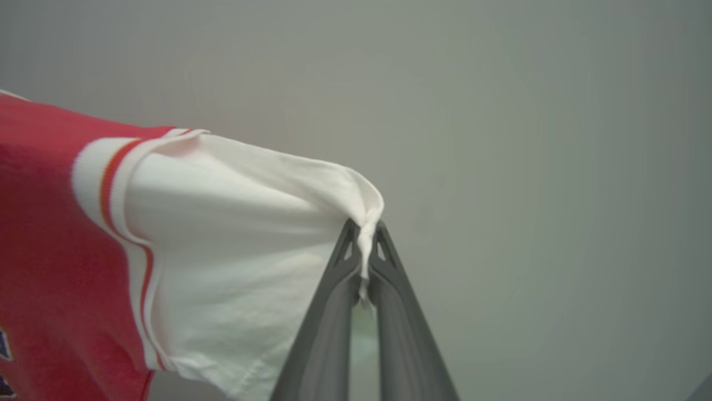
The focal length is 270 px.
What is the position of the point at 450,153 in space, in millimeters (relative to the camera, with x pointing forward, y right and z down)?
(257, 89, -44)

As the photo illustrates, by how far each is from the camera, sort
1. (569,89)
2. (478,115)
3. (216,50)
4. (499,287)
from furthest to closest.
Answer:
(499,287)
(216,50)
(478,115)
(569,89)

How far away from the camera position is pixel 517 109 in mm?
215

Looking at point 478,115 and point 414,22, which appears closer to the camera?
point 414,22

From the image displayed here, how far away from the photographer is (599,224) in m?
0.252

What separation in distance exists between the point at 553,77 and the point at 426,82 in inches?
3.54

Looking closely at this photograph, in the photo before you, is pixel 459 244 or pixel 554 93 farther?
pixel 459 244

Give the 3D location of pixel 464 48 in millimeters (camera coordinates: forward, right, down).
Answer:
(199, 81, -113)

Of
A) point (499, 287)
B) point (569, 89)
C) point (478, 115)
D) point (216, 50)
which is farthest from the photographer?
point (499, 287)

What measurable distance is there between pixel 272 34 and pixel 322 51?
4.8 cm

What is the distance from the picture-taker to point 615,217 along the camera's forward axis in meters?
0.246

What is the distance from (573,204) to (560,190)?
20 mm

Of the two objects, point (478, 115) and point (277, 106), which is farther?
point (277, 106)

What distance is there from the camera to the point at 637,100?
0.211m

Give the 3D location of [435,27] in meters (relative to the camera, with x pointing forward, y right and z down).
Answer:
(0.201, 0.060, -0.131)

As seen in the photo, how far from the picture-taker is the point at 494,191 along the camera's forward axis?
10.43 inches

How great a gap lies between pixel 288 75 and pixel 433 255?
23.8 centimetres

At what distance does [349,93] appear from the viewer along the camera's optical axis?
0.802ft

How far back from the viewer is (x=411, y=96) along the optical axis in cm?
23.4

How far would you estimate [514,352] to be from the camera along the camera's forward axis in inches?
12.57

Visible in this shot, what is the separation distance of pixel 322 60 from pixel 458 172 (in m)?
0.164

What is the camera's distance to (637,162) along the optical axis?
231mm

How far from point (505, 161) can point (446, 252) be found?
11.2 cm
